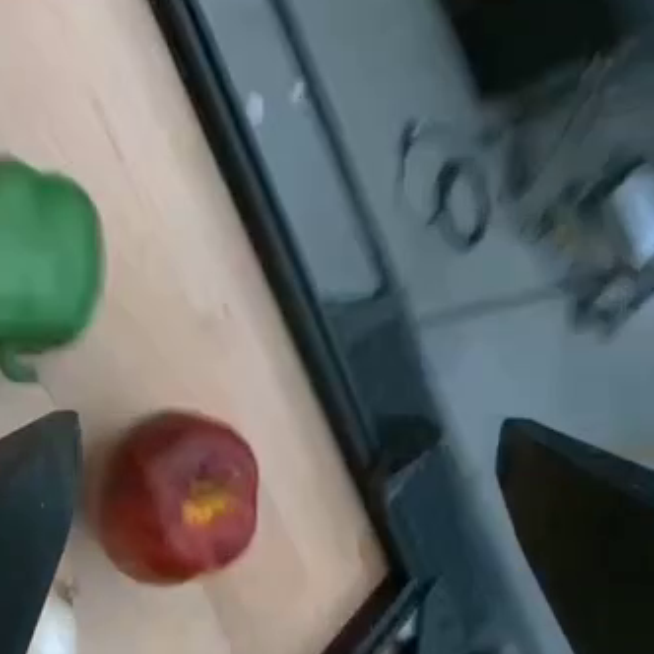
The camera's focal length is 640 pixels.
Question: If a reach ended at the green pepper located at (x=0, y=259) instead of the red apple, which way must the arm go to fix it, left or right? Return JSON.
Answer: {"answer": "right"}

Question: To protect a centred gripper from the red apple, on which side should a bumper pad go, right or left? Return JSON.
Answer: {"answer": "left"}

